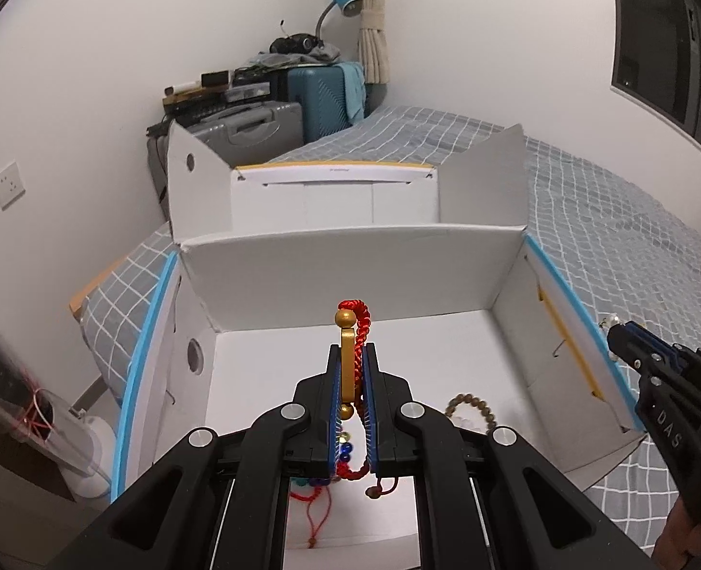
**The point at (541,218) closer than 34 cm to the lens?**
No.

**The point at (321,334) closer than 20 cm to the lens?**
No.

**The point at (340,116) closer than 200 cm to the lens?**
Yes.

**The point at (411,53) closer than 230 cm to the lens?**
Yes.

